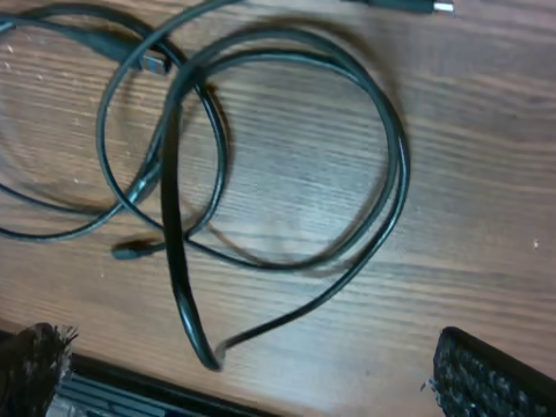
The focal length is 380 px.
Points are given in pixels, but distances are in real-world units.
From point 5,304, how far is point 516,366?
40.0 centimetres

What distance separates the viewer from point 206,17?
0.164m

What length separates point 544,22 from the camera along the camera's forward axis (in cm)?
14.3

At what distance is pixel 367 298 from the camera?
23.4 centimetres

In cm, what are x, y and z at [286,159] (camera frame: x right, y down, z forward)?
(0.4, -2.5, 19.4)

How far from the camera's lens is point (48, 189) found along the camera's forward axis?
0.788ft

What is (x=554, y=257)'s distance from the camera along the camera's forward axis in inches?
7.64

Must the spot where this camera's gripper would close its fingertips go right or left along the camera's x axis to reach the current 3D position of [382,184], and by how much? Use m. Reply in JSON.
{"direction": "right", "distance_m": 0.058}

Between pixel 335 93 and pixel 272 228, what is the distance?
0.280 ft

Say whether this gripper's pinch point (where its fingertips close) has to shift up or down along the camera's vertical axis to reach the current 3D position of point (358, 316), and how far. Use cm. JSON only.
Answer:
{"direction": "down", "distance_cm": 3.5}

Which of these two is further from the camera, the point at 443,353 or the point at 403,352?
the point at 403,352

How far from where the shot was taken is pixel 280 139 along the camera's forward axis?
0.618 feet

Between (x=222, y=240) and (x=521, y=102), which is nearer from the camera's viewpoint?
(x=521, y=102)

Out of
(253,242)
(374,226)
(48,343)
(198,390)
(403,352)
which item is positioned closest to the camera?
(48,343)

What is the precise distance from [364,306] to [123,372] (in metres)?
0.245

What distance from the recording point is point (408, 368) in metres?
0.262

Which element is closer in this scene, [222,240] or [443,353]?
[443,353]

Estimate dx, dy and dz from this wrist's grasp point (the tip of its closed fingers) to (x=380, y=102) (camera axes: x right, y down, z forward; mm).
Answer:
(50, -80, 70)

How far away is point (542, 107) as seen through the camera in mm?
158

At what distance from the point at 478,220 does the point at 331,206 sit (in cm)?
7.2

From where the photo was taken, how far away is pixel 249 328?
27.4cm

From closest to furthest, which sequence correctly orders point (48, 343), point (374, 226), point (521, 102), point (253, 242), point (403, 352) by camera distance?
point (48, 343)
point (521, 102)
point (374, 226)
point (253, 242)
point (403, 352)

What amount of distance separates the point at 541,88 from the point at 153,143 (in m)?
0.179

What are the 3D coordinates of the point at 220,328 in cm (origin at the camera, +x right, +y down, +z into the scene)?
(-4.3, 9.0, 28.1)

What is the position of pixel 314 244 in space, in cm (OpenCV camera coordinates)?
(2.1, 2.1, 22.0)

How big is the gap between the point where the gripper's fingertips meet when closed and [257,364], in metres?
0.220

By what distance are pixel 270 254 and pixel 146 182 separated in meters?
0.086
